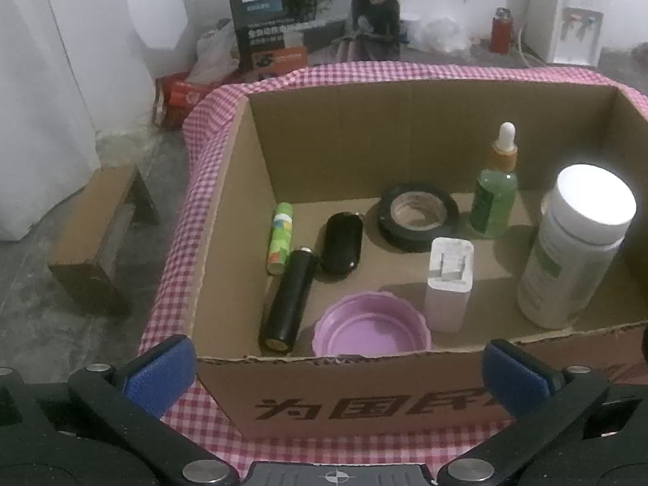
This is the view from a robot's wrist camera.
- If the black cylinder at [287, 300] started tipping sideways toward the white charger, which side of the black cylinder at [287, 300], left or right as the camera sees it, would need a brace?
A) left
B) right
- B
- If this photo were printed on clear film and viewed from the front, would the green dropper bottle at [496, 196] be on the right or left of the green tube?
A) left
B) right
- B
- If the image were flipped left-to-right, on which side of the white charger would the black cylinder at [287, 300] be, left or right?
A) right
B) left
- A
- If the arm swaps the places of the tape roll and the white-capped bottle at [574, 243], which way does the white-capped bottle at [574, 243] travel in the image, left or right?
A) right
B) left
- B
- Which way would a fan aimed from the tape roll at the white-capped bottle at [574, 243] push the air, left or right as seen by the camera?
A) right
B) left
- A
- Which side of the green dropper bottle at [496, 196], left or right in the camera view, faces away from the purple lid?
A) left
B) right
- B
